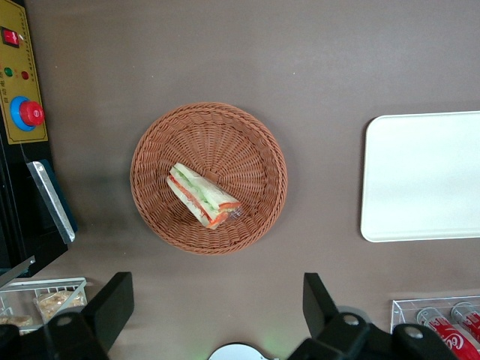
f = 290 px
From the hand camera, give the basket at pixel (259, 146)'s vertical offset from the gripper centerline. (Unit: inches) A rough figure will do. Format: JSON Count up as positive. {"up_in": 2}
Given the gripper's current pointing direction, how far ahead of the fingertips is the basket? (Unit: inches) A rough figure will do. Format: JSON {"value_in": 16}
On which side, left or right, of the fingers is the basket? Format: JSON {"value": "right"}
